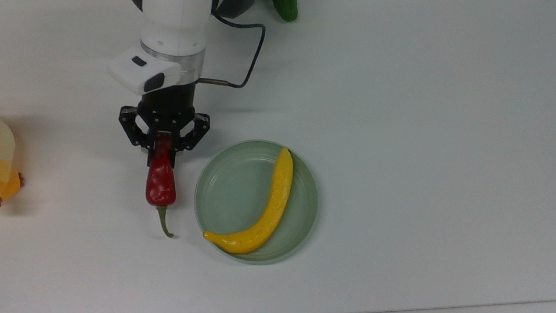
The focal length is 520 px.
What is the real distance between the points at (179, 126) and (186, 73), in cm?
11.5
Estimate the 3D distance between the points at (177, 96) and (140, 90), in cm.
7.3
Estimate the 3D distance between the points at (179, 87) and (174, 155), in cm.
14.9
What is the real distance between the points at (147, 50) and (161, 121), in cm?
13.3
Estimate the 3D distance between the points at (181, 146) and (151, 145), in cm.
4.7
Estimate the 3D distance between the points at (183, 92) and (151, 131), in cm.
9.6
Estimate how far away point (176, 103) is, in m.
0.72
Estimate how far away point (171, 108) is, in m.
0.73
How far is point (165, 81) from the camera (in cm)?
68.0
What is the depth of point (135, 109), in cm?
76.4
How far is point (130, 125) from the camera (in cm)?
76.9
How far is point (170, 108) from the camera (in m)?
0.73
